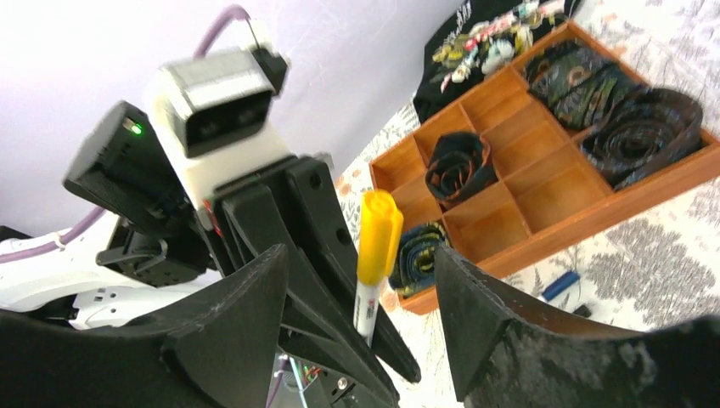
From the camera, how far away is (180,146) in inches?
6.60

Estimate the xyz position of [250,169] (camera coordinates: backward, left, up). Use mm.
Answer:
(-190, 58, 20)

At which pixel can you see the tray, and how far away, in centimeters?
(594, 217), 36.0 centimeters

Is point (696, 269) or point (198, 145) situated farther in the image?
point (696, 269)

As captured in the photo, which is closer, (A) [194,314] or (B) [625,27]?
(A) [194,314]

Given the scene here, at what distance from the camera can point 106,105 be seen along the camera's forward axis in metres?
0.558

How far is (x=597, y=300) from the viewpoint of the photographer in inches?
14.17

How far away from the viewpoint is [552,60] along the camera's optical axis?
0.505 meters

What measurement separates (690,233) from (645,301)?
0.075 metres

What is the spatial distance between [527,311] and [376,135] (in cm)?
65.5

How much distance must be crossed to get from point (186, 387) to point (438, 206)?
433 millimetres

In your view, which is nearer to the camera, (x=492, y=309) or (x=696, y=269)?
(x=492, y=309)

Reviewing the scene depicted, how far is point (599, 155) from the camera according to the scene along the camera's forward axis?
367 millimetres

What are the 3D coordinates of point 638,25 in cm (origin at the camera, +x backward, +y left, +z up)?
(-46.2, -34.9, 23.2)

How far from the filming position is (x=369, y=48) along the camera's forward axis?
0.674 meters

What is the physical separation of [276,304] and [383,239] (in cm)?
4.3

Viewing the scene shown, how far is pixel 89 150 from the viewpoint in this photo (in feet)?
0.685

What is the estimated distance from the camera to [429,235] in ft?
1.522
